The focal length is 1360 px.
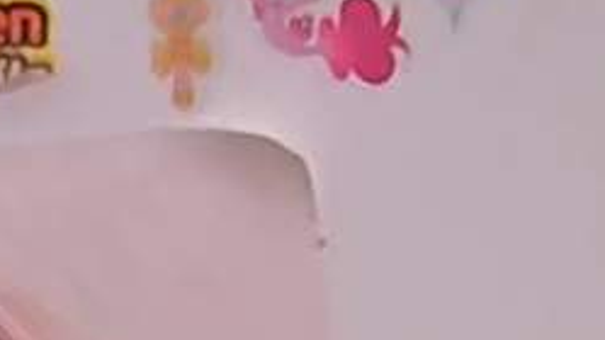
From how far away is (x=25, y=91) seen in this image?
212 mm

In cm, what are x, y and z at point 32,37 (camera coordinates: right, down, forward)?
(-4.2, -2.1, 21.4)

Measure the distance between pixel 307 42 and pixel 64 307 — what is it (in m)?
0.058

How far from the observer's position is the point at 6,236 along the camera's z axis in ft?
0.709

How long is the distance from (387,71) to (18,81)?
0.058 m

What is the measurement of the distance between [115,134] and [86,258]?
0.021 m

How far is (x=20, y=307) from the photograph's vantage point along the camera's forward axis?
0.218 meters

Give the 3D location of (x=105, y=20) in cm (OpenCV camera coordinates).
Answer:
(-3.1, -2.4, 21.4)

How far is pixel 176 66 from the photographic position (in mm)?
214

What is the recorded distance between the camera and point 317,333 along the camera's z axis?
21.9 cm

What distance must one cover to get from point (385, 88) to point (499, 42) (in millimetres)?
20

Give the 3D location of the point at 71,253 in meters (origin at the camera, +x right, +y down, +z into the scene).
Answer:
(-0.037, 0.013, 0.217)

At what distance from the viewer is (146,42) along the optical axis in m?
0.213

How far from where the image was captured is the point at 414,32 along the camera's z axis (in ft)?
0.706

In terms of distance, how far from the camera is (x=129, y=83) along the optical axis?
0.213 meters

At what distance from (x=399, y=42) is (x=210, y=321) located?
0.054 meters

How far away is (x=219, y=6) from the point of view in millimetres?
213
